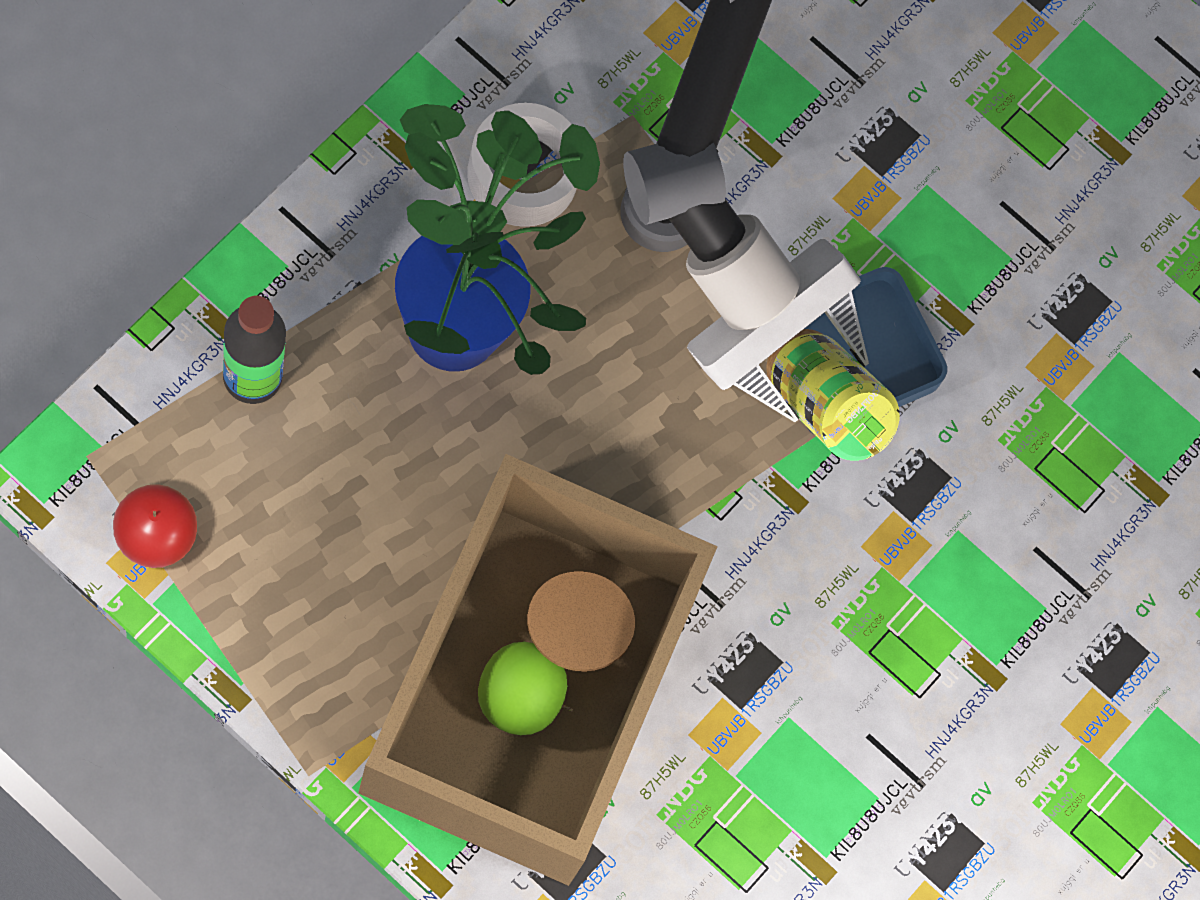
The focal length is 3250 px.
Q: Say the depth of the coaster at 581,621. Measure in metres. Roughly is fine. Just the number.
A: 2.8
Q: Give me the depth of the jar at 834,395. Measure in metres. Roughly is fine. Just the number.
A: 2.6
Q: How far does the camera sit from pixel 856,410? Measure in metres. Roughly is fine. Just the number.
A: 2.6
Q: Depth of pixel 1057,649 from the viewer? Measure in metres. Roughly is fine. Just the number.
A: 2.9
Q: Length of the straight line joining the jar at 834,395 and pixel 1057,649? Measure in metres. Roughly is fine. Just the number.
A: 0.5
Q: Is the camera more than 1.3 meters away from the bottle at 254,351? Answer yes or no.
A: Yes.
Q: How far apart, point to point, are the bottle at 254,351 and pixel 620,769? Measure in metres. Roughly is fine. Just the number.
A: 0.5
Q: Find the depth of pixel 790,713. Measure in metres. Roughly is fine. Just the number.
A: 2.9
